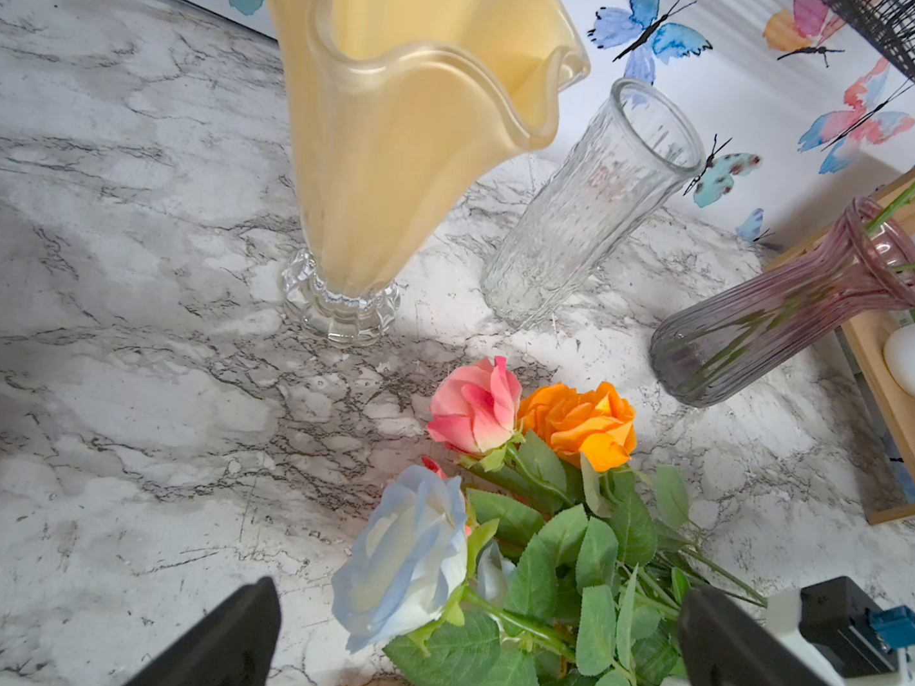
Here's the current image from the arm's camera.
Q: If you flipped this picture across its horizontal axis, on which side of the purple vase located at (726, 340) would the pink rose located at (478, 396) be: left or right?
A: left
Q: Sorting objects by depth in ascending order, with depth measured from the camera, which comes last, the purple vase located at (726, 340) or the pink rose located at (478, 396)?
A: the purple vase
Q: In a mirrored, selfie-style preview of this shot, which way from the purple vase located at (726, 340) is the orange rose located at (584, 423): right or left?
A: right
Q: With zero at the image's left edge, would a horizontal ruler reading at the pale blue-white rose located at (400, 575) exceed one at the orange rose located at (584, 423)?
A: no
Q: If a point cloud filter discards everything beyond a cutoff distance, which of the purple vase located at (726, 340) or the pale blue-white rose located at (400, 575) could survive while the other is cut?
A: the pale blue-white rose
